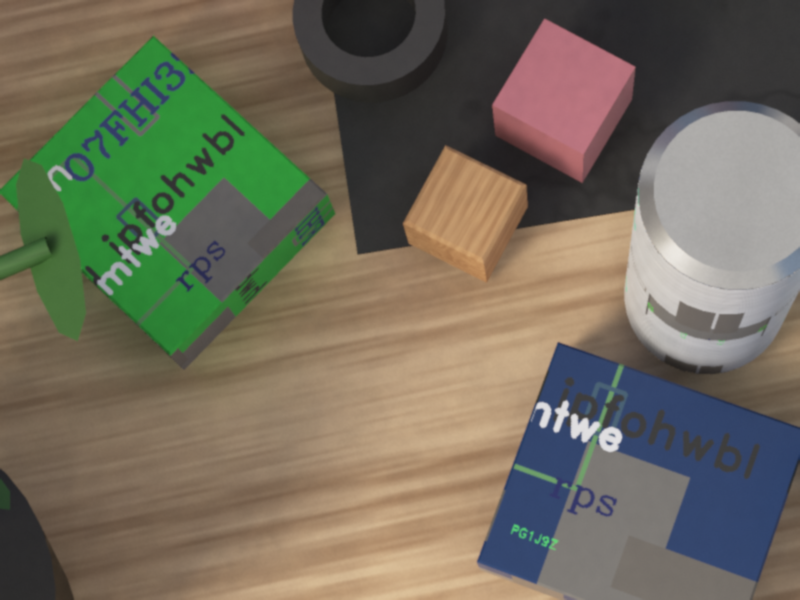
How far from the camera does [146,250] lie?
0.683 metres

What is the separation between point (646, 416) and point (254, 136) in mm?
158

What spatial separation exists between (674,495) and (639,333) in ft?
0.189

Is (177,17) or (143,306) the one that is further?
(177,17)

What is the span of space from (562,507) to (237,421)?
11.6cm

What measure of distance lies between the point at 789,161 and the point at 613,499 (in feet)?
0.456

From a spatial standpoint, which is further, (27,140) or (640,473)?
(27,140)

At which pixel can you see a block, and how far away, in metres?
[563,100], 0.674 metres

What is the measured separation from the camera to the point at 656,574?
646 mm

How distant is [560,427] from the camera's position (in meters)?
0.658

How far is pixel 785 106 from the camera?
2.308 feet

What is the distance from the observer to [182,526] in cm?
68.9

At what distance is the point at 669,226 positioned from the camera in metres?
0.561

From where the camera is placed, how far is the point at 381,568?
68.1 cm

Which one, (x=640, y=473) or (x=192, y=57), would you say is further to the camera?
(x=192, y=57)

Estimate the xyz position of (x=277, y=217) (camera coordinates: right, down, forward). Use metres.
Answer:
(-0.040, -0.027, 0.682)

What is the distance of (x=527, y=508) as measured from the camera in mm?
653

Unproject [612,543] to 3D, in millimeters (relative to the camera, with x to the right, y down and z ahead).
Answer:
(66, 76, 649)

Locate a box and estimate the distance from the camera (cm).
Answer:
[176,201], 68.5 cm
